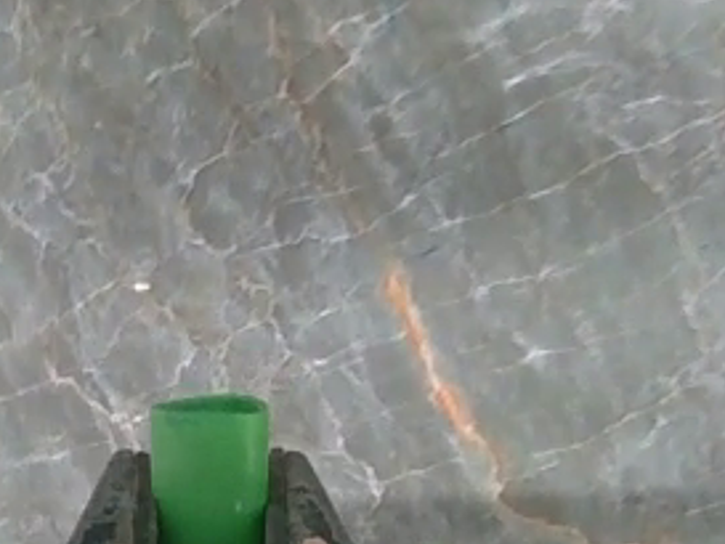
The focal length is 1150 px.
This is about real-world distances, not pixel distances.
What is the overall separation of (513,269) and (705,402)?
0.187 ft

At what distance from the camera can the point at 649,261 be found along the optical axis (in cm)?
27.4

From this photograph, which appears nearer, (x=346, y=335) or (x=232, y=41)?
(x=232, y=41)

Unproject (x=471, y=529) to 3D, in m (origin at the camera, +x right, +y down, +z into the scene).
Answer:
(0.028, 0.069, 0.309)

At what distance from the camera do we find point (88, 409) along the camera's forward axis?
309 millimetres

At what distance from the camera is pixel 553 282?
0.28 meters

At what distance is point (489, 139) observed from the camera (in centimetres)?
26.8

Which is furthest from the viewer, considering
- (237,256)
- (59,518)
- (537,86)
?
(59,518)

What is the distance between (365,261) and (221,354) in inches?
1.84

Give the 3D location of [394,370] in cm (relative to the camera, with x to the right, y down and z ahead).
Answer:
(0.7, 2.5, 29.3)

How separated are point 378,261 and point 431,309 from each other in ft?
0.06

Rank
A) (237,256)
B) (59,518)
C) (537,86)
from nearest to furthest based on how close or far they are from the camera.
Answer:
(537,86), (237,256), (59,518)

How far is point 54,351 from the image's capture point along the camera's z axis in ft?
1.00

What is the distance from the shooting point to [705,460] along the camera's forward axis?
0.29m

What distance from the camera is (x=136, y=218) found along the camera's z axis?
0.938ft

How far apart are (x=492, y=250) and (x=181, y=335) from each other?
8.3cm

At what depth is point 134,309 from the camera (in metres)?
0.30

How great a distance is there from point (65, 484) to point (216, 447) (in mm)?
216

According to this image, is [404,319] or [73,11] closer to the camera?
[73,11]

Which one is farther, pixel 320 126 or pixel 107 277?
pixel 107 277

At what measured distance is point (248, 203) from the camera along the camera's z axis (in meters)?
0.28

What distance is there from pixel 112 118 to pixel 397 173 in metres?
0.07

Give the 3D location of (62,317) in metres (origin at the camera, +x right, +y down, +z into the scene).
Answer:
(-0.080, 0.012, 0.299)
